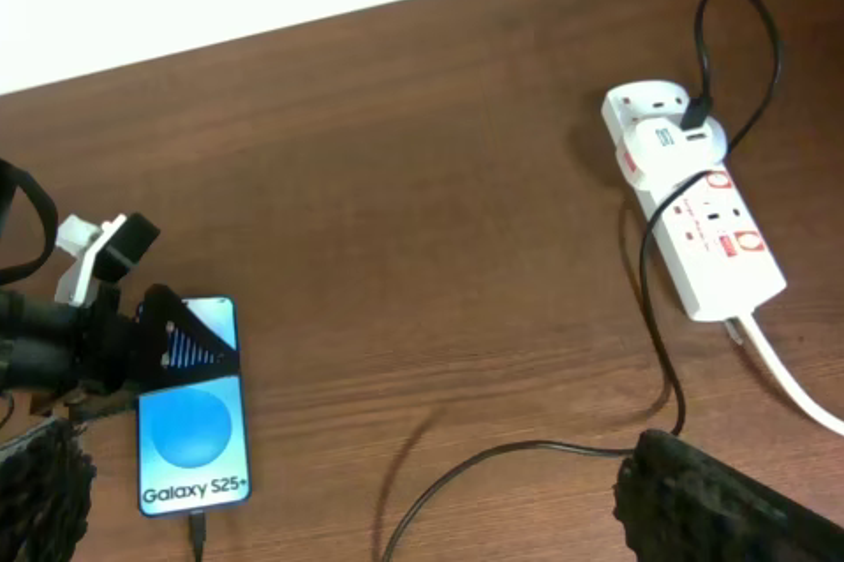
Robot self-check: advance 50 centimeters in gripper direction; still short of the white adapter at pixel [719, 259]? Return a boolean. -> false
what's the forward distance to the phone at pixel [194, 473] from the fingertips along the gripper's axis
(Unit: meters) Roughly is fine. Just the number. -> 0.23
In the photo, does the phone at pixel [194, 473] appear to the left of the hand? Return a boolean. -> true
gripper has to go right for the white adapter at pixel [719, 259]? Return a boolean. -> true
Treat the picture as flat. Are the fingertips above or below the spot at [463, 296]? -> below
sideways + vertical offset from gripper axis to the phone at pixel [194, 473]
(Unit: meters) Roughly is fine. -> 0.12 to the left / 0.25 down
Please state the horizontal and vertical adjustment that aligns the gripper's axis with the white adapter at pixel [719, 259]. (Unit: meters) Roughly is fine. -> 0.26 to the right / 0.11 down
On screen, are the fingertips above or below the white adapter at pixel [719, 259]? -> below
